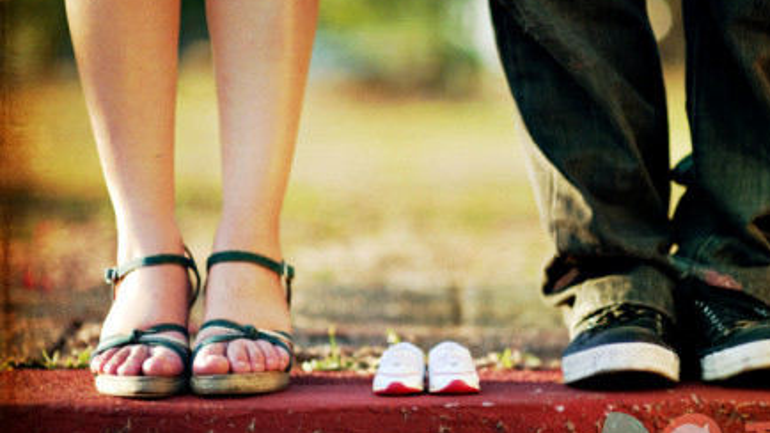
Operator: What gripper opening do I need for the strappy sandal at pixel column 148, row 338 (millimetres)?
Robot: It's about 82 millimeters across.
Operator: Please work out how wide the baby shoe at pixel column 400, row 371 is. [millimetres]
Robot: Probably around 48 millimeters.
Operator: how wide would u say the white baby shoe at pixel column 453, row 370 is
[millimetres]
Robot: I'd say 49 millimeters.
